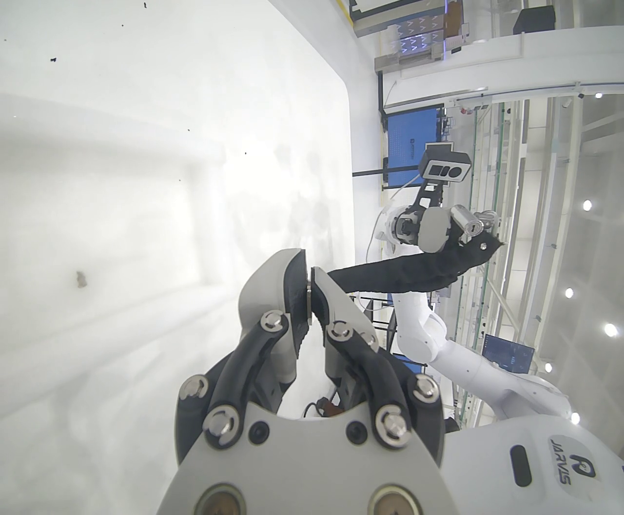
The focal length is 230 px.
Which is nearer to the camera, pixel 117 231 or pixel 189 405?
pixel 189 405

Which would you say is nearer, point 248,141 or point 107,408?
point 107,408

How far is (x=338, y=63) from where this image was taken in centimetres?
239.1

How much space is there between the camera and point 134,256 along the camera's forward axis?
199 millimetres

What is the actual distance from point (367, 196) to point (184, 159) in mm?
3583

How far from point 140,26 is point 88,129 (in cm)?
11.4

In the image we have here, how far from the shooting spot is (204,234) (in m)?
0.268

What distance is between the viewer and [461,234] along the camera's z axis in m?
0.262

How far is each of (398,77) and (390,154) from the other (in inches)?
45.84

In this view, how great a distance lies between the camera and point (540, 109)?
3.650 metres

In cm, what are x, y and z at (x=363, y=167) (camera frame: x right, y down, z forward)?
(83.0, -147.9, 342.1)

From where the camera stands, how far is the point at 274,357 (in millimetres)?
90

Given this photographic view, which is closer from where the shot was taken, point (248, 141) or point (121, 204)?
point (121, 204)

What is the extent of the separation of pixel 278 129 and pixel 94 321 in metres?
0.366

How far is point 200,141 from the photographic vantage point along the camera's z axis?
254 mm

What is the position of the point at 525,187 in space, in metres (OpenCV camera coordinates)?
(4.053, -1.482, 4.082)

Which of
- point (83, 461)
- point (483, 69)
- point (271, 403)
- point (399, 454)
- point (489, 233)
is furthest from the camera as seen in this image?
point (483, 69)

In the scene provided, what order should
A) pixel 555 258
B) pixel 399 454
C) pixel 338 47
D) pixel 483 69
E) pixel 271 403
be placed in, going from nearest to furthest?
1. pixel 399 454
2. pixel 271 403
3. pixel 338 47
4. pixel 483 69
5. pixel 555 258

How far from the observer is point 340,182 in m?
0.666

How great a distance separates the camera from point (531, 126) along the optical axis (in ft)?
12.432

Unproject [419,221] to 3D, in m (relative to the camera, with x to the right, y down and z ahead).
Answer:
(0.157, -0.063, 0.322)

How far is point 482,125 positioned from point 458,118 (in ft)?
1.827

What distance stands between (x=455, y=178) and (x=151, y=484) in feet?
1.761
